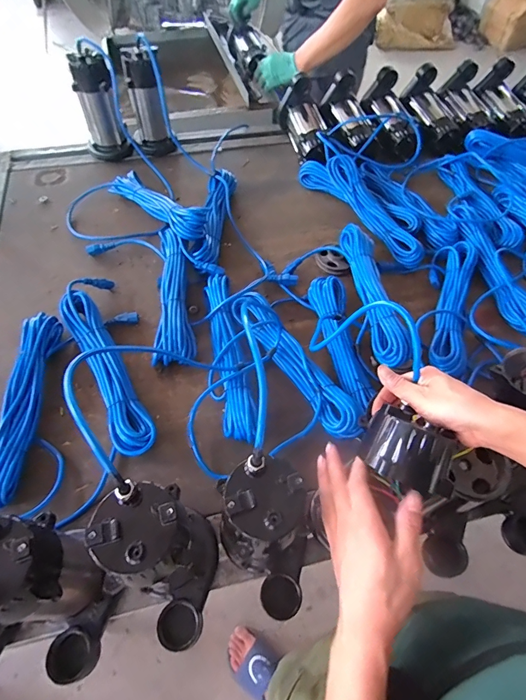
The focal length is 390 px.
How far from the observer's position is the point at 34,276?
34.66 inches

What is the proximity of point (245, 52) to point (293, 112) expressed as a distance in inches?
19.68

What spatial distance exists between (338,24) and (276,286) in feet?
2.825

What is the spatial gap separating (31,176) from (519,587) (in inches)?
78.03

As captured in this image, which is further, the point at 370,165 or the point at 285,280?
the point at 370,165

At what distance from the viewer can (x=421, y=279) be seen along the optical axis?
880 millimetres

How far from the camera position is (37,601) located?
1.235ft

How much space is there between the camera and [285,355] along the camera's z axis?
28.18 inches

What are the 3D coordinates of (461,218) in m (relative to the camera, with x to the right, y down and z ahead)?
(0.478, -0.317, 0.935)

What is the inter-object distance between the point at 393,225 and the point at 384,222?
0.074 feet

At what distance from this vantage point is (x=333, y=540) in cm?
40.3

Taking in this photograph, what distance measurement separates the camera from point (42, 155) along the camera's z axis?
1.119 metres

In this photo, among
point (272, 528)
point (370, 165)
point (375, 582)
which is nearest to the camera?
point (375, 582)

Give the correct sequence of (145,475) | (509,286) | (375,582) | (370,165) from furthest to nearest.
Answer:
(370,165)
(509,286)
(145,475)
(375,582)

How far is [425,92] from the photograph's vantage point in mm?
1220

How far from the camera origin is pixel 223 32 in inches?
64.40

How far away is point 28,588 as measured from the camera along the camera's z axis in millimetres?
377

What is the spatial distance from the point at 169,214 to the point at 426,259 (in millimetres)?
613

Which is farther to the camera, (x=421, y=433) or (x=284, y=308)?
(x=284, y=308)

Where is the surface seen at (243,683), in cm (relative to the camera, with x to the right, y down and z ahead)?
(-5.5, 94.0, 109.0)

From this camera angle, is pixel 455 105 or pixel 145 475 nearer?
pixel 145 475

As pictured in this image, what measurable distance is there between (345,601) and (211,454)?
1.132 feet

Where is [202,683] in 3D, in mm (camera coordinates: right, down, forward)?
(-175, 970, 1125)
